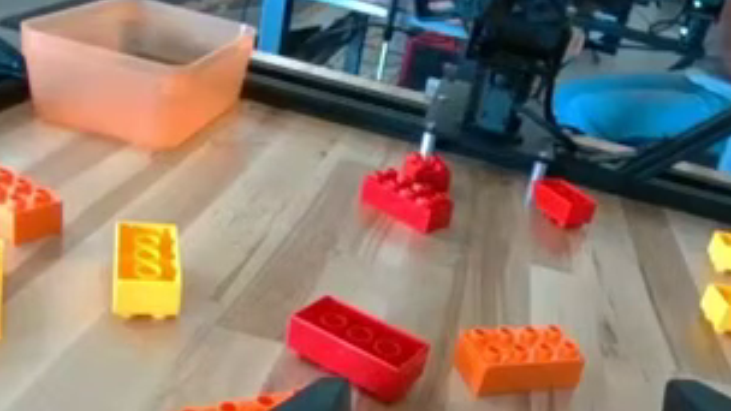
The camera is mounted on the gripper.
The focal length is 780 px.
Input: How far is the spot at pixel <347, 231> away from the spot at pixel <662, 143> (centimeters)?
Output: around 34.9 centimeters
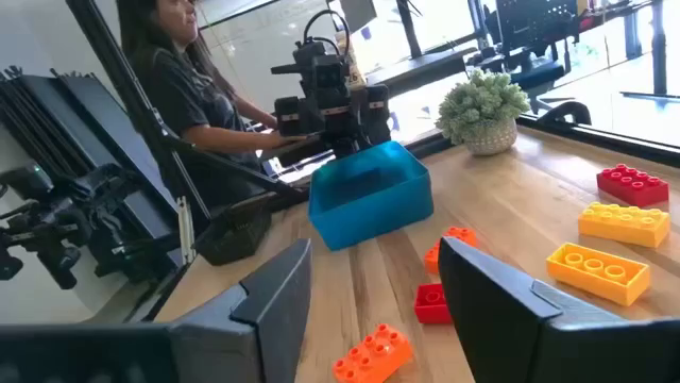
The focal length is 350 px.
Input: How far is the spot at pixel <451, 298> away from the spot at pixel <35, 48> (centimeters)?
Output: around 377.0 centimeters
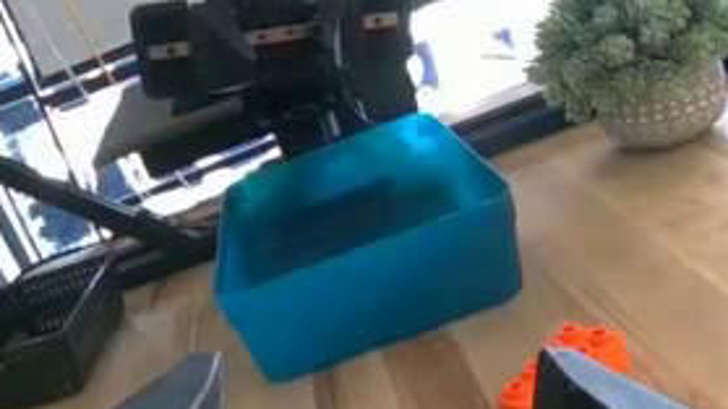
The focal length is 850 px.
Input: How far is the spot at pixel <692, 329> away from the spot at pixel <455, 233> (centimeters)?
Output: around 13.4 centimeters
